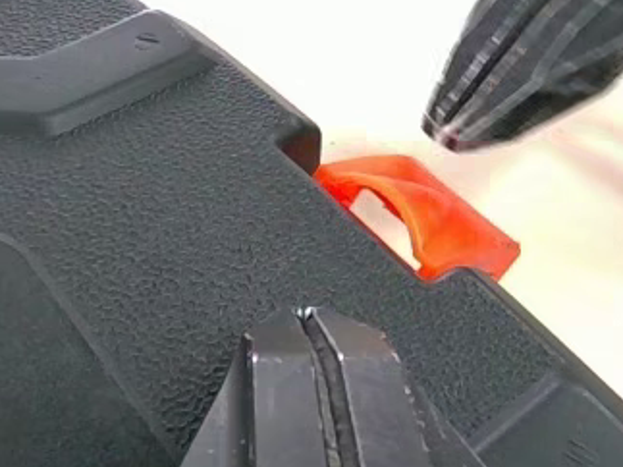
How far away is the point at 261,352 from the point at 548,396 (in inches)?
2.33

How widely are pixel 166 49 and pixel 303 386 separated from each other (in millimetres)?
104

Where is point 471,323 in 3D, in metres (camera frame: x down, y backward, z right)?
(0.015, -0.125, 0.025)

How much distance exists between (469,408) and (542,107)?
0.071m

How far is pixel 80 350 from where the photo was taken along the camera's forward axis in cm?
11.1

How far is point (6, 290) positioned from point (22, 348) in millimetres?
12

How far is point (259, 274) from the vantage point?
12.5cm

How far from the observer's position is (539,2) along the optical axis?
15.7cm

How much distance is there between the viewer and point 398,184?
0.140m

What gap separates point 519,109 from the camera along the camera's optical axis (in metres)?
0.157

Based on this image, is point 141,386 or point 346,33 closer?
point 141,386

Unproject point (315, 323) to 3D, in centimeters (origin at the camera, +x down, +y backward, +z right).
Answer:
(1.1, -9.1, 0.0)

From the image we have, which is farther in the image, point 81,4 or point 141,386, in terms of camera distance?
point 81,4

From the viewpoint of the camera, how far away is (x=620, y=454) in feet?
0.371

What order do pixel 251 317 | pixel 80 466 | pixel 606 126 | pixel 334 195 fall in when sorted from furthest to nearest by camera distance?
pixel 606 126
pixel 334 195
pixel 251 317
pixel 80 466

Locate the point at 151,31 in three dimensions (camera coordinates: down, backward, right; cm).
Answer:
(-4.1, -15.9, -3.3)

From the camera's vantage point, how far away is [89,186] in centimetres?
13.4

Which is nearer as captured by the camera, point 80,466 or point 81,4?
point 80,466

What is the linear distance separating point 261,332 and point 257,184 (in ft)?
0.181

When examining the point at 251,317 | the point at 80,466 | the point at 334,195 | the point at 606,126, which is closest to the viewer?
the point at 80,466

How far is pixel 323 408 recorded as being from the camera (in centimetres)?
6.9

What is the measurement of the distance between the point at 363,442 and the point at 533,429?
2.27 inches

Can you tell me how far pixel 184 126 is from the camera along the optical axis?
14.7 centimetres
